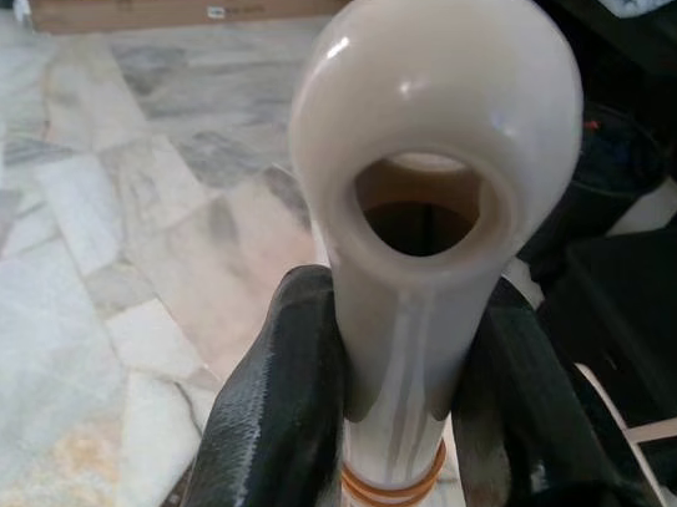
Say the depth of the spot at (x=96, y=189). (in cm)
109 cm

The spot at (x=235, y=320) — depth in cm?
93 cm

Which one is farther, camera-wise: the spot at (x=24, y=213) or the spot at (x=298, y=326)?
the spot at (x=24, y=213)

